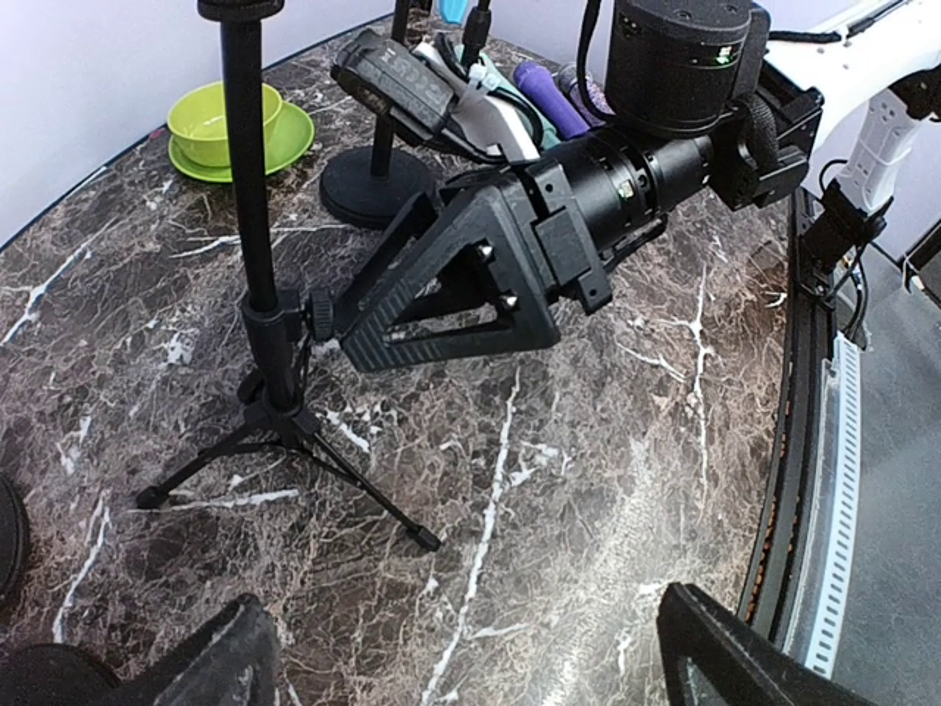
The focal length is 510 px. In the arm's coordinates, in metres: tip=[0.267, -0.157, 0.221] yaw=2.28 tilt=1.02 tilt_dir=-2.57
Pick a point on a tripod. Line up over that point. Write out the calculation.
Tripod: pixel (275, 319)
Going straight down, the gripper lands at: (393, 639)
Offset right in the picture ≈ -0.062 m
Offset up in the picture ≈ 0.107 m
Picture right, in the arm's axes = (cos(yaw), sin(yaw)) = (cos(2.28), sin(2.28)) = (-0.651, 0.759)
Picture up, in the arm's axes = (-sin(yaw), cos(yaw)) = (-0.759, -0.651)
Move = offset right · picture right + offset up · picture up = -0.062 · (-0.651, 0.759) + 0.107 · (-0.759, -0.651) = (-0.041, -0.117) m
Target = tip + move = (0.267, -0.157) + (-0.041, -0.117) = (0.226, -0.274) m
Length of the move = √((-0.041)² + (-0.117)²) = 0.124 m
Lined up before moving (within 0.02 m)? 0.124 ≥ 0.02, so no
